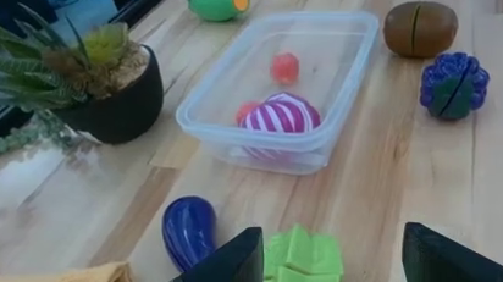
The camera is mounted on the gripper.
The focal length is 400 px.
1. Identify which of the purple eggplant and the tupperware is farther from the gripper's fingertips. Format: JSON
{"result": "tupperware"}
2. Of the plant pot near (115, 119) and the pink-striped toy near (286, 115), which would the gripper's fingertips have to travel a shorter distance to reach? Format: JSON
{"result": "pink-striped toy"}
